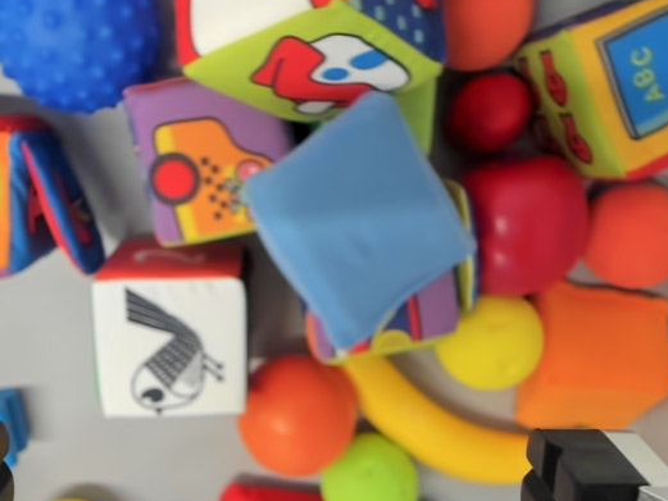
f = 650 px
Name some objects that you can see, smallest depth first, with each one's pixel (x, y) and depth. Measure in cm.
1. blue fabric cube: [355, 218], 27.2 cm
2. red toy apple: [531, 215], 33.3 cm
3. white bird print cube: [171, 324], 33.7 cm
4. yellow ball: [499, 342], 36.7 cm
5. orange ball: [300, 417], 36.8 cm
6. yellow toy banana: [436, 437], 40.6 cm

